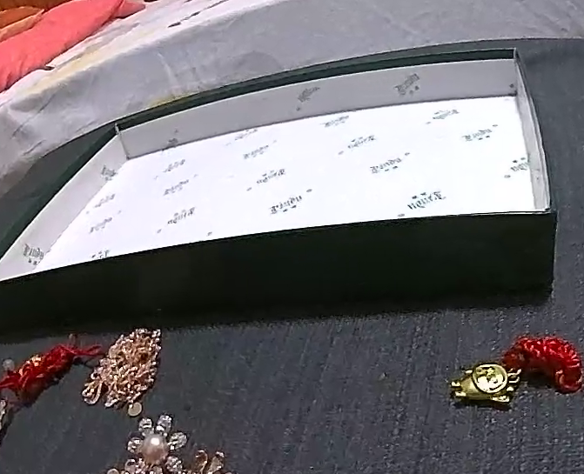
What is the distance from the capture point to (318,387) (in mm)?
181

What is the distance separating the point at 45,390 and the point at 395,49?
0.471m

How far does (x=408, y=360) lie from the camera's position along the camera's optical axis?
0.583 ft

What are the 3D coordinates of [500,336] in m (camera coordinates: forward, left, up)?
(0.173, -0.072, -0.034)

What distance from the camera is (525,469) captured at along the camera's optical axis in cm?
12.9

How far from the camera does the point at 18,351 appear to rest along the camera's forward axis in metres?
0.275

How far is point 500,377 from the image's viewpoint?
0.152 meters

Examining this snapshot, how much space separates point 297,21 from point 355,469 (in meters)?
0.538

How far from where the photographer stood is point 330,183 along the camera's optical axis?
0.982 ft

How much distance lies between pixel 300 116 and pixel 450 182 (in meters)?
0.165

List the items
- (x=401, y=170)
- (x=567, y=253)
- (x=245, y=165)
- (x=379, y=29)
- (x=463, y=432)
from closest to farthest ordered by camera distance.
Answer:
(x=463, y=432) → (x=567, y=253) → (x=401, y=170) → (x=245, y=165) → (x=379, y=29)

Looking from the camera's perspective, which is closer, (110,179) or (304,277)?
(304,277)

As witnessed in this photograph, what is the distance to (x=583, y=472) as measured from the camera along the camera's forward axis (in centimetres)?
12.1

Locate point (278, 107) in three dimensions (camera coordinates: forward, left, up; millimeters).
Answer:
(399, 14, 98)

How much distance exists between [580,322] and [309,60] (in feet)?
1.605

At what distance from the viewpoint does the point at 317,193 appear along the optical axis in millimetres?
294

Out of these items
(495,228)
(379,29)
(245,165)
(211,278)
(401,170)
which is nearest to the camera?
(495,228)

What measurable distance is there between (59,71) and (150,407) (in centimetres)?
90.7

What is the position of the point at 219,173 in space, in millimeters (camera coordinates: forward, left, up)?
(359, 50, 44)

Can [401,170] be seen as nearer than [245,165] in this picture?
Yes

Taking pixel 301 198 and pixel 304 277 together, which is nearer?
pixel 304 277

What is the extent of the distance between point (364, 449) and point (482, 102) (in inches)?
10.46

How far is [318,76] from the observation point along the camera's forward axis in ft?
1.249
